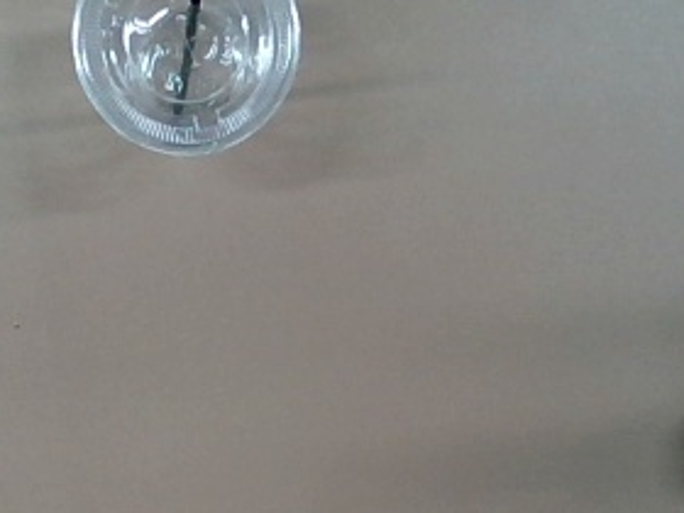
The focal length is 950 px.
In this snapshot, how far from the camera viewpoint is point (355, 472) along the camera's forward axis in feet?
1.962

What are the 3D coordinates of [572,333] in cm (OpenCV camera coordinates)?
(14.0, 4.9, 60.6)

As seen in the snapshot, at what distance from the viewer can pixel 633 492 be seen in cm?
62.4

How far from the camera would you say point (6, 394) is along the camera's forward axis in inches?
22.12

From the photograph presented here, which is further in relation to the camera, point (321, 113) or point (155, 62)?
point (321, 113)

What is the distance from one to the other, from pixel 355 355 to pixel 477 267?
0.297 ft

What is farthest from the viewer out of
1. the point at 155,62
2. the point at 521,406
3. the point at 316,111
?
the point at 521,406

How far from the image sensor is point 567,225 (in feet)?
1.961

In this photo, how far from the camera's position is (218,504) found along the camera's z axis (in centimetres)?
58.8

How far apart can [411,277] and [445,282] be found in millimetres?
21

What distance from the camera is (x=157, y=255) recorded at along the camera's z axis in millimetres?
566

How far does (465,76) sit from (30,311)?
0.293 metres

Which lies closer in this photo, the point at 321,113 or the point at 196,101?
the point at 196,101

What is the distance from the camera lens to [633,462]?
62.1cm

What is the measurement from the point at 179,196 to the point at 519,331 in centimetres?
22.4

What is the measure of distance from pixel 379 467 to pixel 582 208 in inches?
7.86

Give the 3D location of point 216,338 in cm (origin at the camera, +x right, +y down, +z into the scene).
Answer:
(-7.8, 5.0, 57.6)

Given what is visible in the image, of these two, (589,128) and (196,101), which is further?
(589,128)

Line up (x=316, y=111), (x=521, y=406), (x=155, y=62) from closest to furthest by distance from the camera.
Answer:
(x=155, y=62) → (x=316, y=111) → (x=521, y=406)

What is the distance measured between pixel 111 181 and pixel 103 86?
142mm

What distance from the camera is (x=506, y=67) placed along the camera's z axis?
58.2cm

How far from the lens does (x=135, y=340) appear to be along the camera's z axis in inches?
22.42

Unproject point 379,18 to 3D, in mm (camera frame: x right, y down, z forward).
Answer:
(19, -135, 569)
